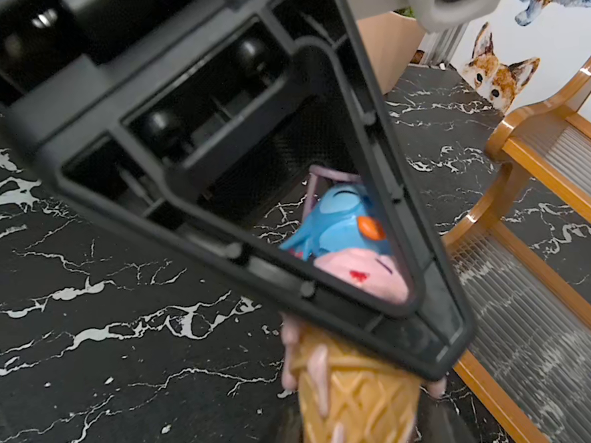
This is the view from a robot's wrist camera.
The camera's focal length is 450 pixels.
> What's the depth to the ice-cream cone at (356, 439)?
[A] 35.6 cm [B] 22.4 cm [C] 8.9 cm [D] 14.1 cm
C
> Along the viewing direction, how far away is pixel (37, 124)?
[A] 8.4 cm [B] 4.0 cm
A
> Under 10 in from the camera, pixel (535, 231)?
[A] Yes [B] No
B
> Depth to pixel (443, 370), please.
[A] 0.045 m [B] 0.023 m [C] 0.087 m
C
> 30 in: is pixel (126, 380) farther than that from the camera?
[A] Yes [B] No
B
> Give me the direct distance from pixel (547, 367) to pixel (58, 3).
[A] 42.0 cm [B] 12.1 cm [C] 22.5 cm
A
